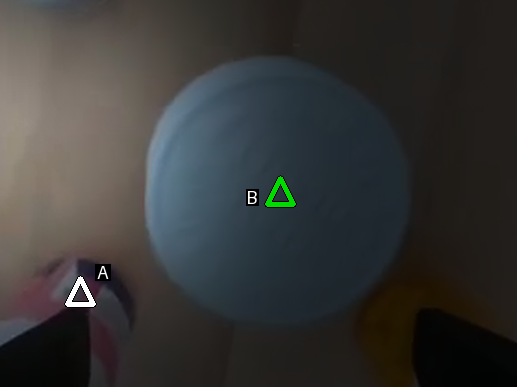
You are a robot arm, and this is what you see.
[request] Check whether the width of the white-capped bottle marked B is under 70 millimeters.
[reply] Yes.
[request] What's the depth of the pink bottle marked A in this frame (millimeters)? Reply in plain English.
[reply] Depth: 175 millimeters.
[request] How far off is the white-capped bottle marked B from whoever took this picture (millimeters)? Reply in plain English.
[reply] Its depth is about 106 millimeters.
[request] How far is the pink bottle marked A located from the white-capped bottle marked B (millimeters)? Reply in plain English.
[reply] They're about 89 millimeters apart.
